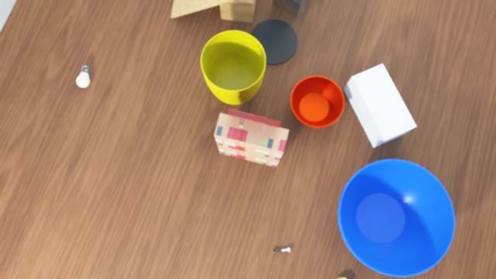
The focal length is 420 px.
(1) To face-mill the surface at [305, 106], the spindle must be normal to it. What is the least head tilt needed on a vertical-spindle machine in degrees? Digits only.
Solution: 0
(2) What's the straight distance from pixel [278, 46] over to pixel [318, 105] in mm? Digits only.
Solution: 126
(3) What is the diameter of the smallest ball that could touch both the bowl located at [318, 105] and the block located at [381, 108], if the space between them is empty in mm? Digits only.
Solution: 17
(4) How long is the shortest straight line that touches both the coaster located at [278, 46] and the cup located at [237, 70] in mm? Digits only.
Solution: 15
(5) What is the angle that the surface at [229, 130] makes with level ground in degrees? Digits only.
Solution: 0
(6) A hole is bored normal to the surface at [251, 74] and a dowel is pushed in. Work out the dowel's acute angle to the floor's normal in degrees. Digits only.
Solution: 0
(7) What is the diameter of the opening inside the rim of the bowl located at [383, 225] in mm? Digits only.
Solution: 161
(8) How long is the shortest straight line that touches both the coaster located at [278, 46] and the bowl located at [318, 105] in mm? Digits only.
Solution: 57
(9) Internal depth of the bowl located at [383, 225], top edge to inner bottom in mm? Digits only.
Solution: 74
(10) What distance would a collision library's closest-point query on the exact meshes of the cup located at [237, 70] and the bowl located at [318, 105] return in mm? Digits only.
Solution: 52
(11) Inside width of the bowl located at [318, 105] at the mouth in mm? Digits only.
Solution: 84
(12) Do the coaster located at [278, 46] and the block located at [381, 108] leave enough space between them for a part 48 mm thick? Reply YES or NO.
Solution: YES
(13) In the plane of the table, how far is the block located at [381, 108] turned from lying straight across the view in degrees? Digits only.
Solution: 66
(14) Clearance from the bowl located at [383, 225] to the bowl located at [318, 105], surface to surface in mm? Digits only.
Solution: 89
